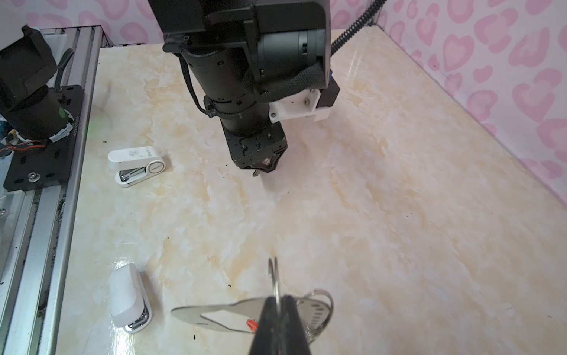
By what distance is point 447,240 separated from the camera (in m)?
0.357

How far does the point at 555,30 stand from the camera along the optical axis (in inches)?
15.91

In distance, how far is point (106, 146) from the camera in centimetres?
38.0

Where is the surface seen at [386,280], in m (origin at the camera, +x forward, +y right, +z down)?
(0.318, 0.127, 0.119)

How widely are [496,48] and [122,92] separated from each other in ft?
2.344

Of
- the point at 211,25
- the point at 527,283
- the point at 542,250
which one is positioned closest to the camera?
the point at 211,25

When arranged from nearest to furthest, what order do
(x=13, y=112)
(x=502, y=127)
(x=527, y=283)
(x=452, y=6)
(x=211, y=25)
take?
(x=211, y=25) → (x=13, y=112) → (x=527, y=283) → (x=502, y=127) → (x=452, y=6)

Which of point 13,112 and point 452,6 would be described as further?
point 452,6

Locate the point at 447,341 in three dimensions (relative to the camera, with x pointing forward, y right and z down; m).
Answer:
(0.289, 0.182, 0.170)

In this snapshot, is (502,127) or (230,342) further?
(502,127)

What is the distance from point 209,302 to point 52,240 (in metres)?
0.210

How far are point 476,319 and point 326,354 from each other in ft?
0.611

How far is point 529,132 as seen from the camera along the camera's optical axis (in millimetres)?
463

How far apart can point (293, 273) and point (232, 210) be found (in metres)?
0.112

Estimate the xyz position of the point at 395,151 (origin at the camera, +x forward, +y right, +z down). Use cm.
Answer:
(44.0, 19.4, -4.4)

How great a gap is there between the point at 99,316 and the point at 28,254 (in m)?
0.119

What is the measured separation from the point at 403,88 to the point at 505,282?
0.376 meters

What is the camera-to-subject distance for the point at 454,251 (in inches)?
13.74

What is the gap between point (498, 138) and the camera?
509mm

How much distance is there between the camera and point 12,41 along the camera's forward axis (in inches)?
10.75

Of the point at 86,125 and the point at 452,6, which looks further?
the point at 452,6

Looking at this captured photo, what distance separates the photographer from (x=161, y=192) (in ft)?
1.142

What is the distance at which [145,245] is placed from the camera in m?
0.308
